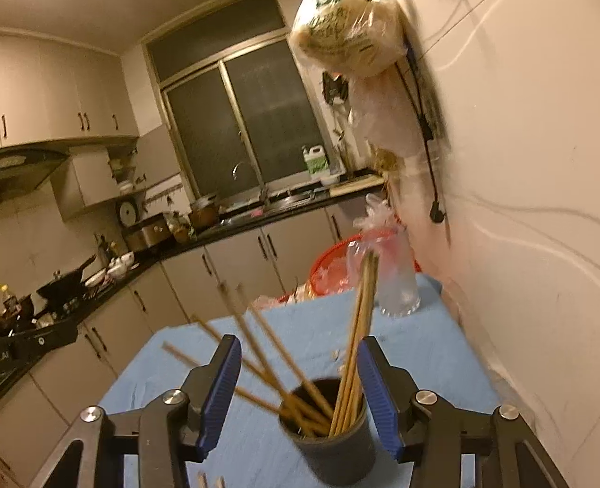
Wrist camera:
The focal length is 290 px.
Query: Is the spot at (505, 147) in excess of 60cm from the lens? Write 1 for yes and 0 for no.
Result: 0
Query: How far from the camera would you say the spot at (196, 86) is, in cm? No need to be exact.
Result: 194cm.
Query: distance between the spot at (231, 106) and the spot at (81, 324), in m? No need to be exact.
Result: 1.76m.
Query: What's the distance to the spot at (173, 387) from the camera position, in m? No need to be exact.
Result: 0.46m.
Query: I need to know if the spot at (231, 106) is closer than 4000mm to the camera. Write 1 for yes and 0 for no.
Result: 1
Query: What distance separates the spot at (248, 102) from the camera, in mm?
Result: 1971mm.
